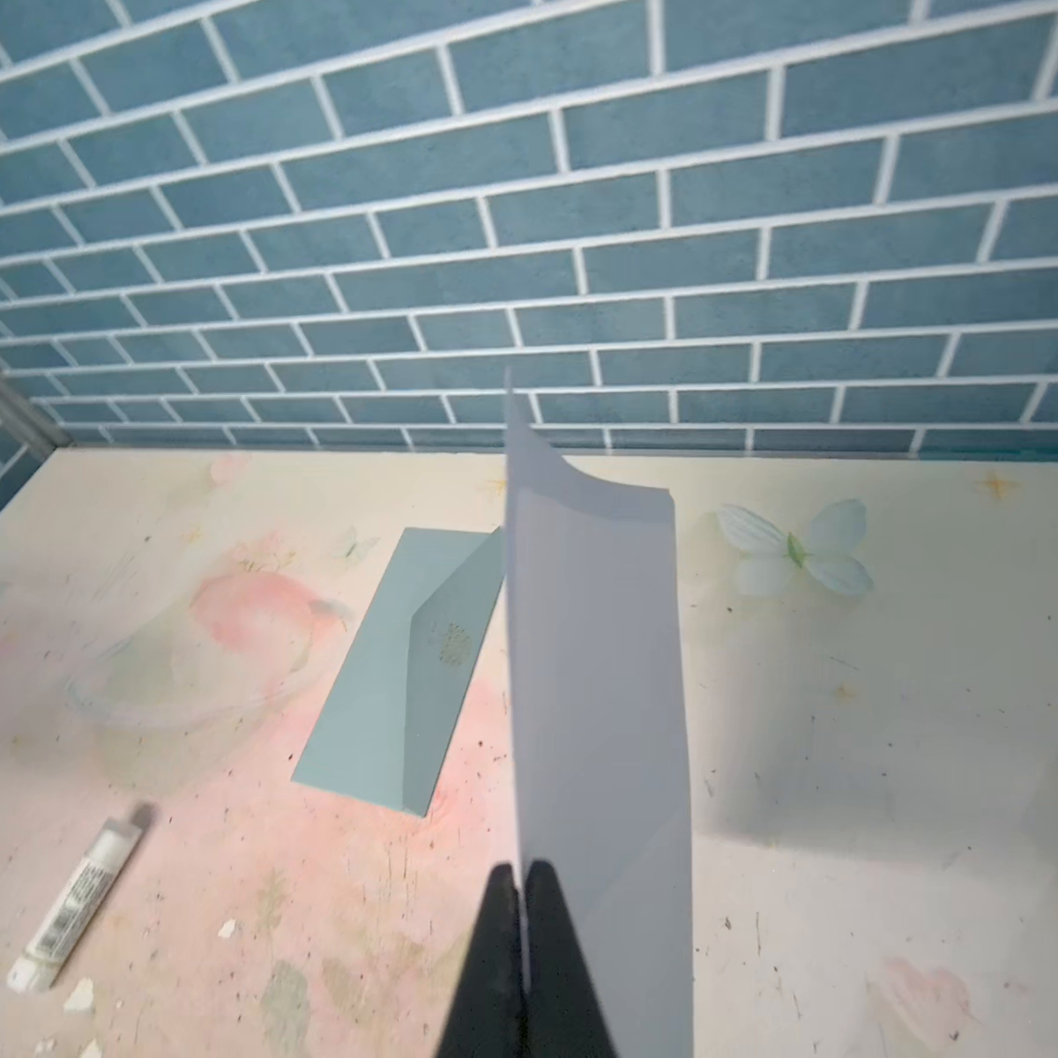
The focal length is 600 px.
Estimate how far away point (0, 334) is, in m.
0.70
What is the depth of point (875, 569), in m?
0.41
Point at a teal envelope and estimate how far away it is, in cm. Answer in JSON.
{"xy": [379, 740], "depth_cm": 43.2}
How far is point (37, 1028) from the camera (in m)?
0.38
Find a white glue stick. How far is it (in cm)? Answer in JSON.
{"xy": [33, 975], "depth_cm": 37.4}
